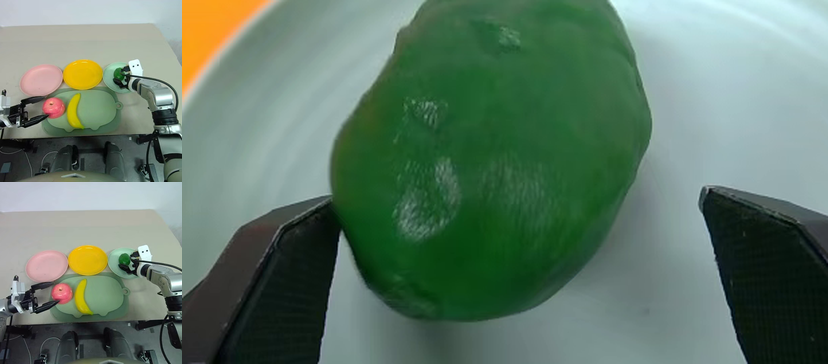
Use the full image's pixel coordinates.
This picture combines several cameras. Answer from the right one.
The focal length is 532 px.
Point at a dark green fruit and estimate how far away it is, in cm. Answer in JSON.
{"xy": [491, 143], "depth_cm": 7.9}
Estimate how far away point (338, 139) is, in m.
0.092
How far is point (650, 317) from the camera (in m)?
0.108
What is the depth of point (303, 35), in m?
0.139
